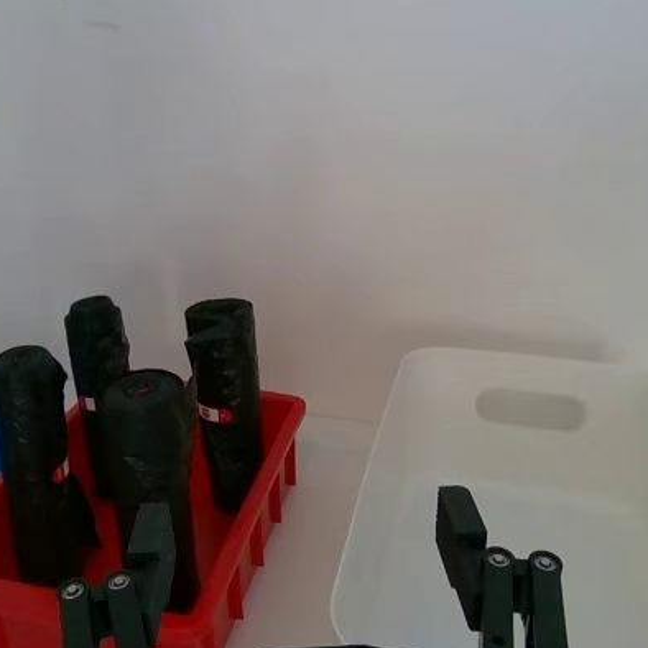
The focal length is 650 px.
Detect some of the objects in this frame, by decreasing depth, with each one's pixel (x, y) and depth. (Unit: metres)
- black plastic bag roll: [97, 346], 0.451 m
- black plastic bag roll: [221, 347], 0.431 m
- black plastic bag roll: [147, 421], 0.326 m

